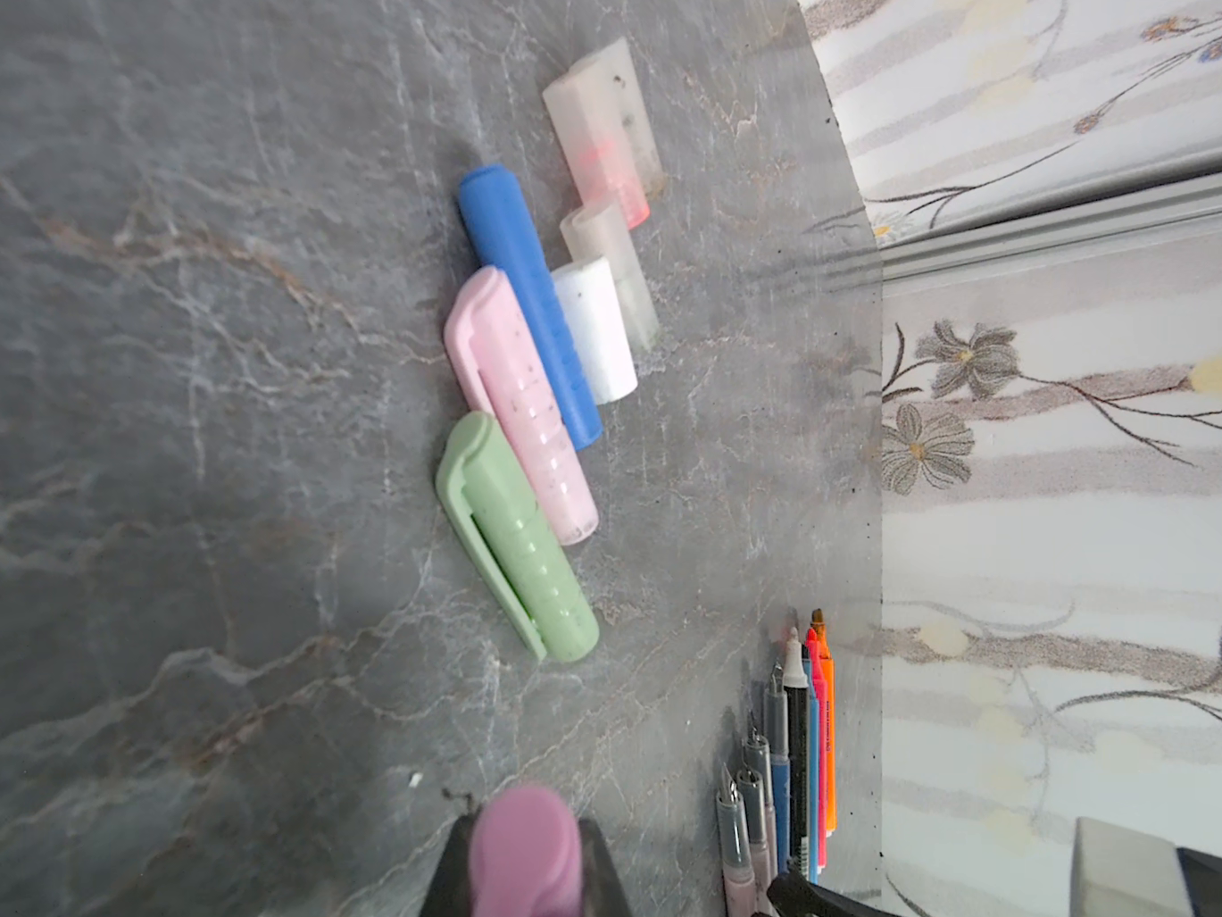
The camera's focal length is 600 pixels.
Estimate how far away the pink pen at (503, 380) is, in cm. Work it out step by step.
Actual span ≈ 5.5 cm
Endpoints: (466, 282), (566, 545)
Apparent span = √((566 - 466)² + (545 - 282)²) = 281 px
Distance from the camera = focal length · actual span / apparent span = 600 · 5.5 / 281 = 11.7 cm
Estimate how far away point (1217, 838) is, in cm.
54.0
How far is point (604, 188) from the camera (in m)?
0.149
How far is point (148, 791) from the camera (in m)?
0.073
